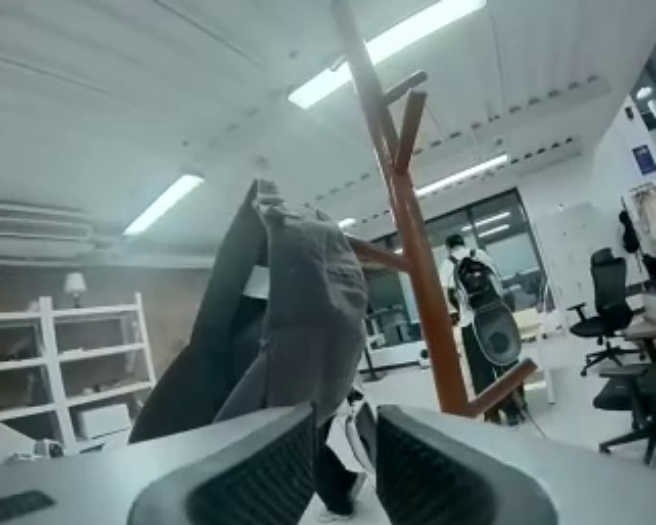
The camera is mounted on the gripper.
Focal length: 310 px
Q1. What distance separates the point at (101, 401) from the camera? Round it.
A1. It's 279cm away.

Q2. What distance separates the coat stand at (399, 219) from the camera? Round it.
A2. It's 33cm away.

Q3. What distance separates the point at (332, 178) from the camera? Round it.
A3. It's 374cm away.

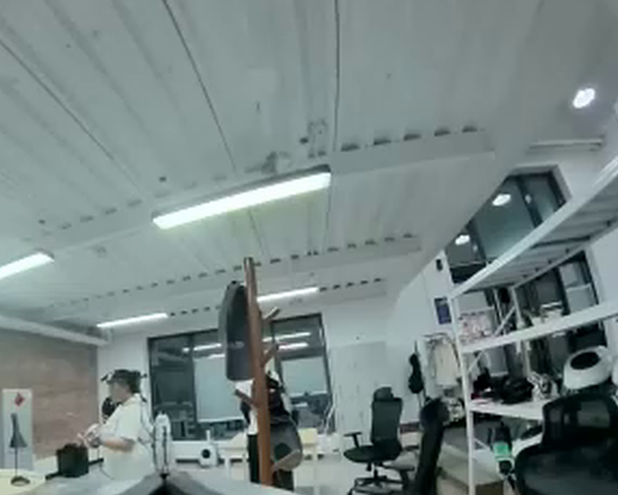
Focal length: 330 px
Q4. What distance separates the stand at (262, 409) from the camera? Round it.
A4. It's 79cm away.

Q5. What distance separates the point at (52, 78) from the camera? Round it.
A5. It's 126cm away.

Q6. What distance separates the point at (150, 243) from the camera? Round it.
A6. It's 308cm away.

